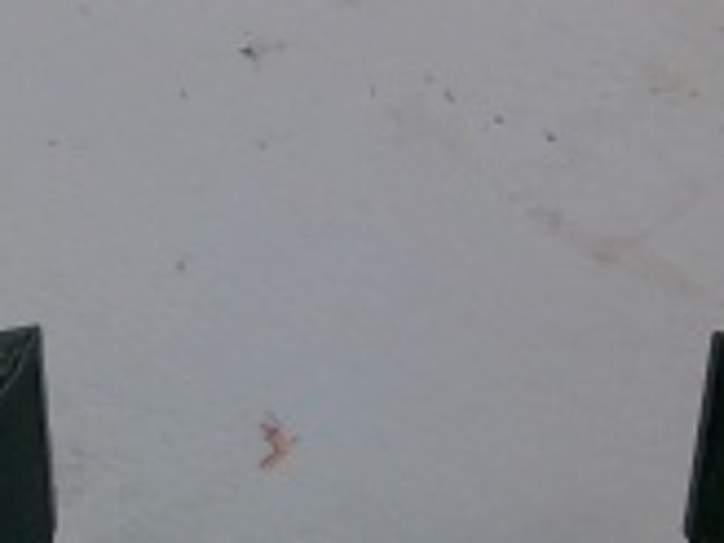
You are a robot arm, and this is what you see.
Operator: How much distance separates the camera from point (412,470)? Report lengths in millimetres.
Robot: About 183 millimetres
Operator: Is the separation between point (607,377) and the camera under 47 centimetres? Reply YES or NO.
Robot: YES
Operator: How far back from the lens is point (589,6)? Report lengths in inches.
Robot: About 12.2 inches
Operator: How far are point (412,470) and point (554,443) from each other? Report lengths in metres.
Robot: About 0.029 metres
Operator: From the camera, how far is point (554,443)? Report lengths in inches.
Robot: About 7.5 inches
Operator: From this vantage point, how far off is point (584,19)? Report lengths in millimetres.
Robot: About 305 millimetres
